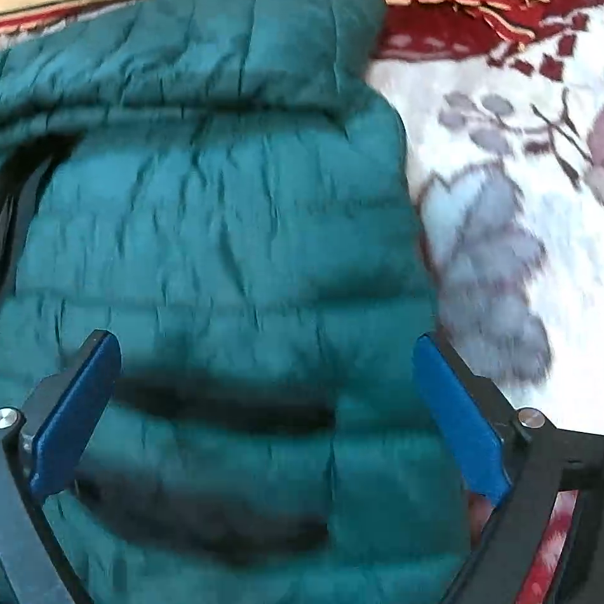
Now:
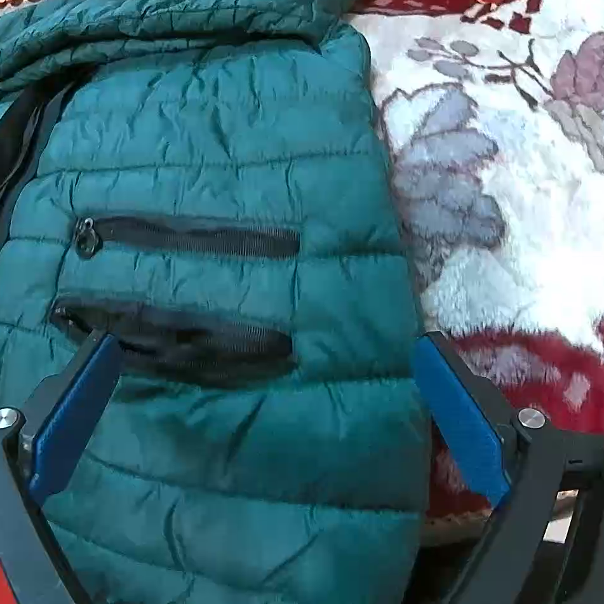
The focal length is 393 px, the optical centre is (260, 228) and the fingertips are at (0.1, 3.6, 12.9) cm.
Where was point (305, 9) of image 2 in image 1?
[326, 75]
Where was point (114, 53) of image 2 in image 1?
[95, 123]
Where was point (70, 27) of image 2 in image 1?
[41, 95]
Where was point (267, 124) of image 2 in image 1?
[289, 250]
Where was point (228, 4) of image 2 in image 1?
[231, 70]
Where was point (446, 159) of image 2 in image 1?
[491, 273]
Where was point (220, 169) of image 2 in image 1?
[234, 315]
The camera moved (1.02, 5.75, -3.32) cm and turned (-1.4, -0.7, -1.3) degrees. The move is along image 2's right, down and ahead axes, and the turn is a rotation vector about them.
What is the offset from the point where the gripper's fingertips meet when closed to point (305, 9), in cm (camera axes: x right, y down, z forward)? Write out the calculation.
Match in image 1: (326, 75)
Lens distortion: too large to triangulate
Depth by eye ≈ 22.6 cm
Right of the camera ≈ 2.9 cm
Down from the camera ≈ -14.3 cm
Offset = (right, down, depth) − fingertips = (2.9, -14.3, 22.6) − (0.1, 3.6, 12.9) = (2.8, -17.9, 9.7) cm
Would the fingertips close on that exact spot? no
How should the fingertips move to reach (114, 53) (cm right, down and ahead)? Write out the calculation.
Match in image 1: (95, 123)
Lens distortion: too large to triangulate
Depth by eye ≈ 26.1 cm
Right of the camera ≈ -11.1 cm
Down from the camera ≈ -13.2 cm
Offset = (right, down, depth) − fingertips = (-11.1, -13.2, 26.1) − (0.1, 3.6, 12.9) = (-11.2, -16.8, 13.2) cm
Would the fingertips close on that exact spot? no
